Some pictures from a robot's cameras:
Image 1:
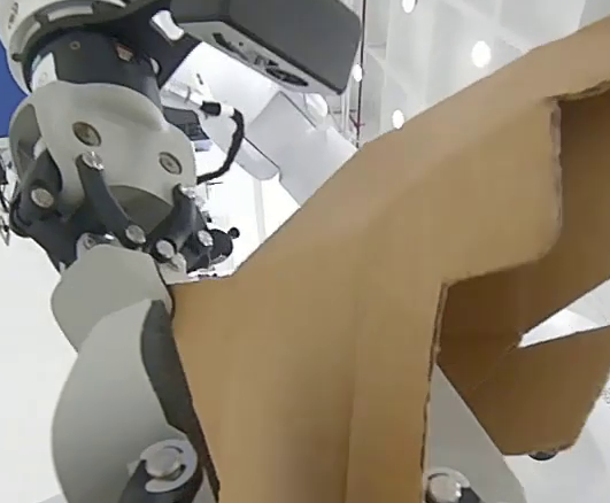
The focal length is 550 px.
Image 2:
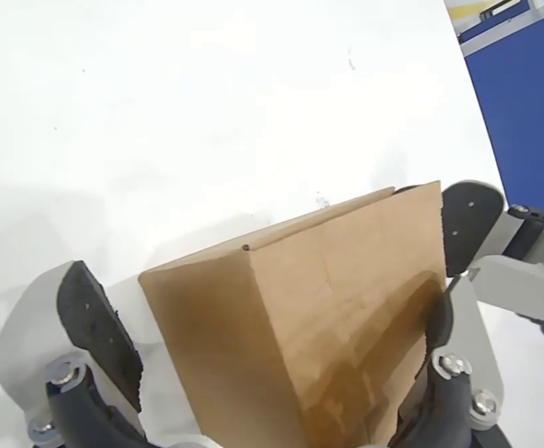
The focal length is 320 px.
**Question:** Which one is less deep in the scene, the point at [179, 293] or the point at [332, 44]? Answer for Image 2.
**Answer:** The point at [179, 293].

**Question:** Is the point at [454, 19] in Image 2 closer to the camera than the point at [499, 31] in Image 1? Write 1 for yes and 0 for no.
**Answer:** 1

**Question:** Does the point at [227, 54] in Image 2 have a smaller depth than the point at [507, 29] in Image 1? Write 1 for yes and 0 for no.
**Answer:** 1

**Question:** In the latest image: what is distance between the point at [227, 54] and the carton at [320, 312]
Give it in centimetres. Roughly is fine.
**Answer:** ~16 cm.

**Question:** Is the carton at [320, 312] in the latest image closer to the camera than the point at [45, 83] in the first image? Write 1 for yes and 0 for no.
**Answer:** 1

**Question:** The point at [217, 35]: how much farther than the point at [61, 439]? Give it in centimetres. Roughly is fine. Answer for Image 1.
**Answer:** ~12 cm.

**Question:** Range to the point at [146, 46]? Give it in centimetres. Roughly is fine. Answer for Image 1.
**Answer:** ~28 cm.

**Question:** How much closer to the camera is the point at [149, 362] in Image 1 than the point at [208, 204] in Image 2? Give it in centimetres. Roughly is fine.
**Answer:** 6 cm.

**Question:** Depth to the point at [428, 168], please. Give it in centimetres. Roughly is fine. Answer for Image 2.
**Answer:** ~34 cm.

